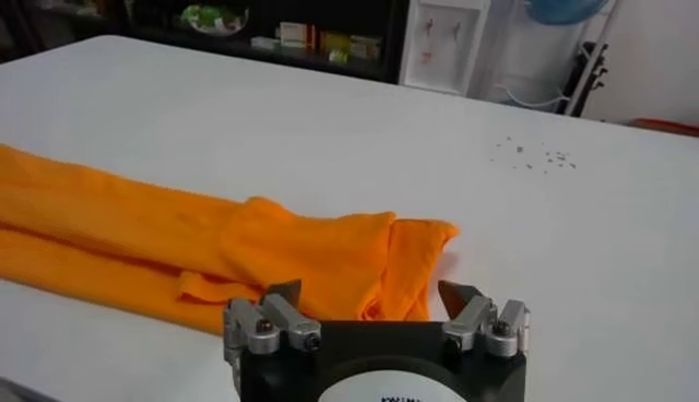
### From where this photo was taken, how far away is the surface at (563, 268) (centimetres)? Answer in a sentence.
The distance between the lens and the surface at (563, 268) is 34.3 centimetres.

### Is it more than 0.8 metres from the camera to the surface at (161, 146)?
No

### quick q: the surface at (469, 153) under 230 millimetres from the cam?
No

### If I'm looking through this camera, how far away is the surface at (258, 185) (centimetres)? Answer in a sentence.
The distance from the camera to the surface at (258, 185) is 40.9 centimetres.

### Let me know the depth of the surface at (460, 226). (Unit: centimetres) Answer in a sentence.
Relative to the camera, the surface at (460, 226) sits at a depth of 37.9 centimetres.

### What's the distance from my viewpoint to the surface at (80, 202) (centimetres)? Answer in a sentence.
Seen from the camera, the surface at (80, 202) lies at a depth of 34.7 centimetres.

